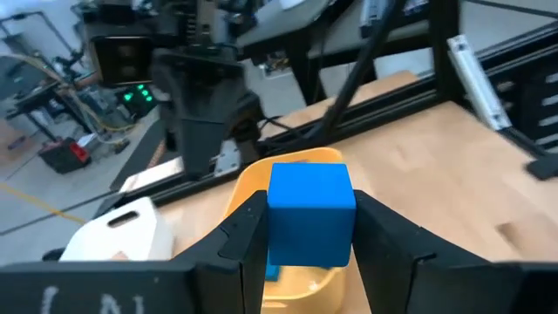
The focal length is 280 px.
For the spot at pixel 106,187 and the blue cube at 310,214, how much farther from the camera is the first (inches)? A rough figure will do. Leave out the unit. 105
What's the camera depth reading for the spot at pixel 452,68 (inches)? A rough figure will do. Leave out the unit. 17
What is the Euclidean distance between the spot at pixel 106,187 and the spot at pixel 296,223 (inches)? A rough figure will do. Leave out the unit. 125
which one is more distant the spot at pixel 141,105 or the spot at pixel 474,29 spot at pixel 141,105
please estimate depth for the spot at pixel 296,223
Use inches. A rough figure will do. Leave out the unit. 4
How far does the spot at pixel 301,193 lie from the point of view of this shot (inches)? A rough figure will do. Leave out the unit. 4
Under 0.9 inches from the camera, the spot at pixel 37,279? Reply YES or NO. NO
